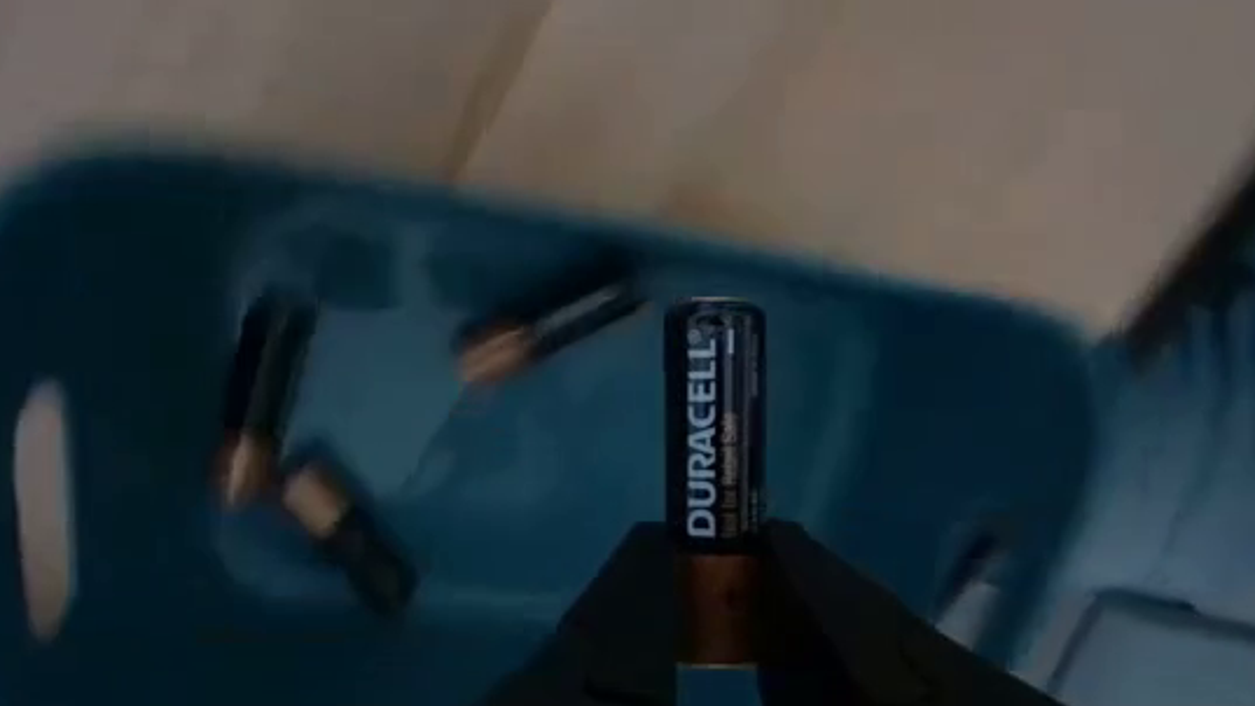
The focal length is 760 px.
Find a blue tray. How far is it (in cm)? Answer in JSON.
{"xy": [877, 419], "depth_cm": 23.0}
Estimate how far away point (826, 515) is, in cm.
23.9
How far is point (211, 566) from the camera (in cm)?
20.4
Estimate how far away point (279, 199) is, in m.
0.175
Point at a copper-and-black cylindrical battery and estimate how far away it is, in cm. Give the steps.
Location: (716, 326)
Endpoints: (712, 300), (717, 664)
Size in the image = sqrt((717 - 712)^2 + (664 - 300)^2) = 364 px
Physical size ≈ 4.6 cm
Depth = focal length * physical size / size in the image = 760 * 4.6 / 364 = 9.6 cm
